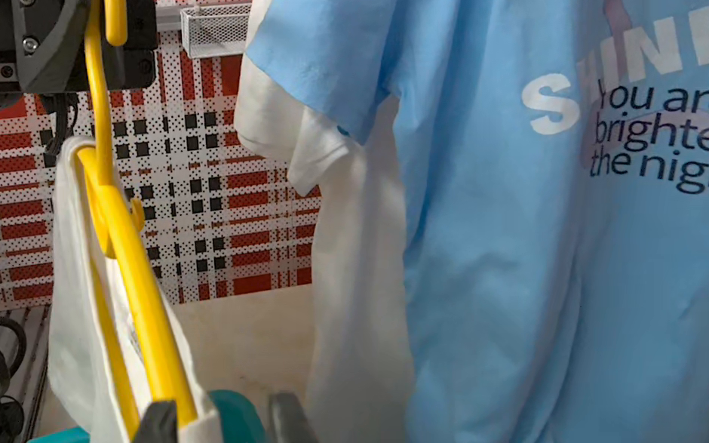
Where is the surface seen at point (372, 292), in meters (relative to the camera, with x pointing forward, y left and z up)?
(0.497, -0.010, -0.058)

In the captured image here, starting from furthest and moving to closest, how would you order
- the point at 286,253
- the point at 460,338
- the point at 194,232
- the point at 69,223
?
the point at 286,253 → the point at 194,232 → the point at 460,338 → the point at 69,223

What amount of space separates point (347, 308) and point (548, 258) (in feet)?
0.60

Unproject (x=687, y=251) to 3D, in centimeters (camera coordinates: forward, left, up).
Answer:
(39.6, -20.1, -1.3)

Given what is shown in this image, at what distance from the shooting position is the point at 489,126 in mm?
364

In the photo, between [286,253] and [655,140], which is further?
[286,253]

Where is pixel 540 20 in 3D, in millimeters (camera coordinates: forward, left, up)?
(336, -107, 115)

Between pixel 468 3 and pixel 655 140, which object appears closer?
pixel 468 3

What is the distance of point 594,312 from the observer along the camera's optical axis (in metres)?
0.42

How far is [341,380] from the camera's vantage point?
1.687ft

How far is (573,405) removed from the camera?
0.43 meters

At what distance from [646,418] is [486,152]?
0.20 meters

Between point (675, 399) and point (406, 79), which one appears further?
point (675, 399)

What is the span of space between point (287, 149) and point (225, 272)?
47.7cm

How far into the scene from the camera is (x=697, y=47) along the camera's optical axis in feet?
1.21

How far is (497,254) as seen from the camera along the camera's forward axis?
0.39 meters

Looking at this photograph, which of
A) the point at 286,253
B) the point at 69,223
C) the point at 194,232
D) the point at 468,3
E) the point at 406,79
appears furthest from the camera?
the point at 286,253

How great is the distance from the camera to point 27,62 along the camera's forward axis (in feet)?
0.68

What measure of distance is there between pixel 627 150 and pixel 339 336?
0.26 m

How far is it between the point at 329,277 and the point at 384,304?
0.06m

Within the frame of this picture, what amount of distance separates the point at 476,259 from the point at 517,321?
0.149 feet

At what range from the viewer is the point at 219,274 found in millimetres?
865

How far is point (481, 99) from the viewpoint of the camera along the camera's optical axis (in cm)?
36.2
